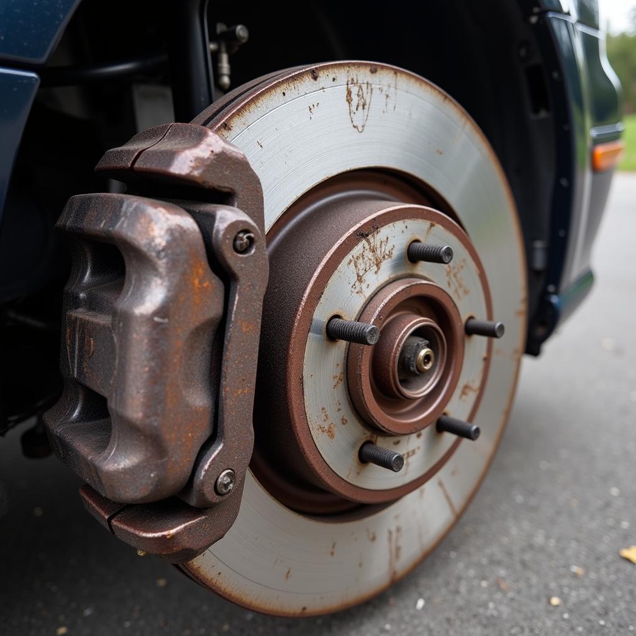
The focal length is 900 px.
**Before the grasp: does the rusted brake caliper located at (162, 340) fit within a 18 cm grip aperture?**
yes

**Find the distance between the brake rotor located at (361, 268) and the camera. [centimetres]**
50.2 cm or so.

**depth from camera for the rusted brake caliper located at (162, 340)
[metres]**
0.412 m from the camera.

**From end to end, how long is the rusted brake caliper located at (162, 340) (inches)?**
About 8.1 in.

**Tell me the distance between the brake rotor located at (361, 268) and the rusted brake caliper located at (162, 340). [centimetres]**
About 13.6 cm, straight-line.

